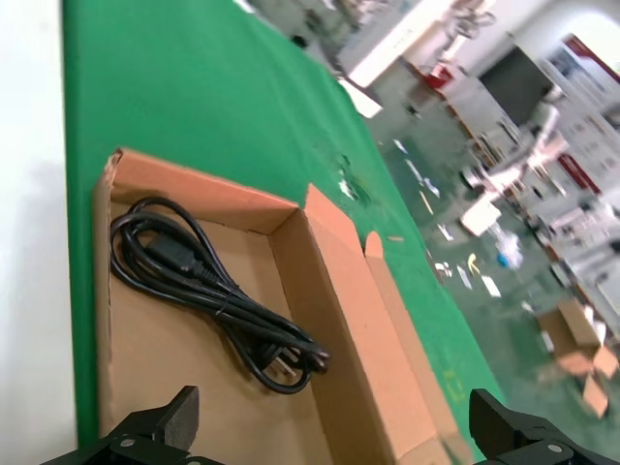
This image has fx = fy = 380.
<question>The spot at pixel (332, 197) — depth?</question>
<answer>56.6 cm</answer>
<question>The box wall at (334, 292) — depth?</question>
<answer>33.9 cm</answer>
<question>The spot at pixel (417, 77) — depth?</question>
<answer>725.1 cm</answer>
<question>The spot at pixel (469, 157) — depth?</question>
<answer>665.8 cm</answer>
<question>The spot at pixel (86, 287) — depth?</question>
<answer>24.0 cm</answer>
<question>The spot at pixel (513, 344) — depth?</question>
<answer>305.6 cm</answer>
